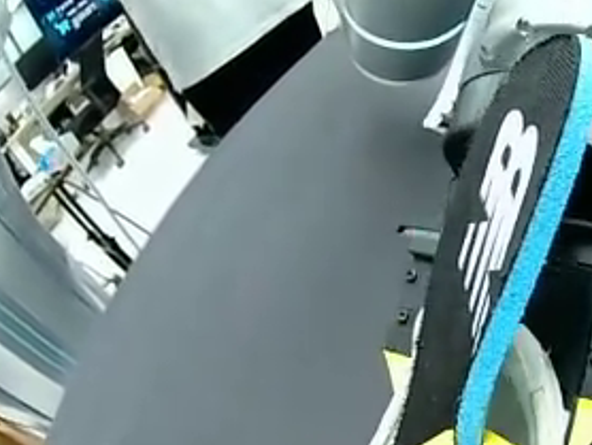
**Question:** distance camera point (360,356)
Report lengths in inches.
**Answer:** ~11.1 inches.

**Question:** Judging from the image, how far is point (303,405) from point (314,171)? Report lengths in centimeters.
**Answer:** ~24.1 centimeters.

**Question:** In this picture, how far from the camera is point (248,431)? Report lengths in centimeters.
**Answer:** ~28.9 centimeters.

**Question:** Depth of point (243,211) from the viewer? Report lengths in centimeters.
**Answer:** ~46.4 centimeters.

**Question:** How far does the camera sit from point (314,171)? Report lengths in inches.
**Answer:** ~17.8 inches.

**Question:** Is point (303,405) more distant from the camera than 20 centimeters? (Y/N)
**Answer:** Y.

